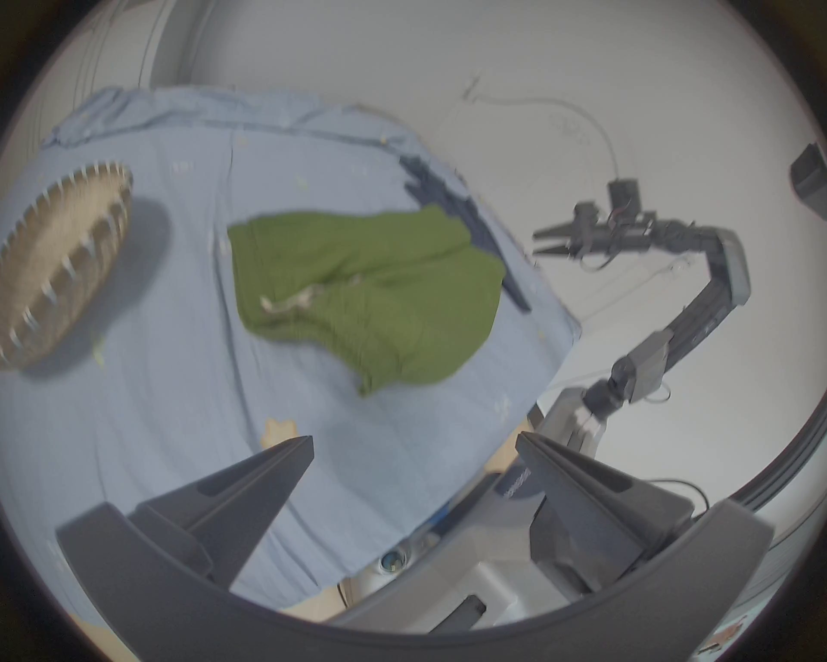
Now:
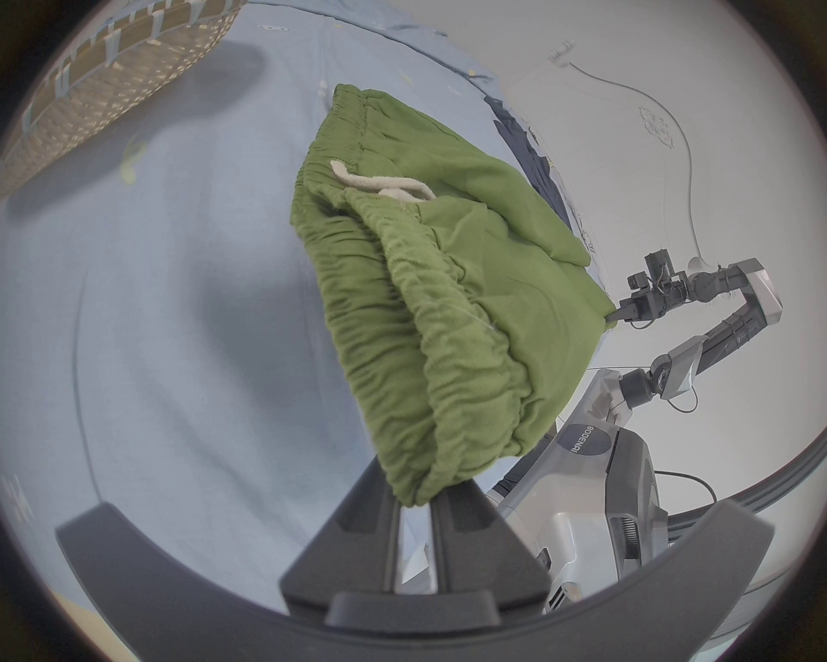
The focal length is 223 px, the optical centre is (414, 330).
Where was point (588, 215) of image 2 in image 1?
[527, 236]
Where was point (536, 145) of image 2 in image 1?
[461, 187]
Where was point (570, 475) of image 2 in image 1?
[494, 524]
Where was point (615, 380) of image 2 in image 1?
[578, 399]
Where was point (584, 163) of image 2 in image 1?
[512, 188]
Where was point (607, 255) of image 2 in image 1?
[555, 269]
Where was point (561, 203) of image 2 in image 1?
[489, 235]
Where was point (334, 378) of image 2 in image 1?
hidden
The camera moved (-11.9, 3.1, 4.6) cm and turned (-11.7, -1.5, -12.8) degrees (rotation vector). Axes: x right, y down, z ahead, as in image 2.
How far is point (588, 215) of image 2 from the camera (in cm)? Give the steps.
Match in image 1: (527, 236)
Lens distortion: too large to triangulate
Estimated depth ≈ 73.6 cm
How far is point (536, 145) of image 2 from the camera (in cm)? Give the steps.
Match in image 1: (461, 187)
Lens distortion: too large to triangulate
Estimated depth ≈ 75.2 cm
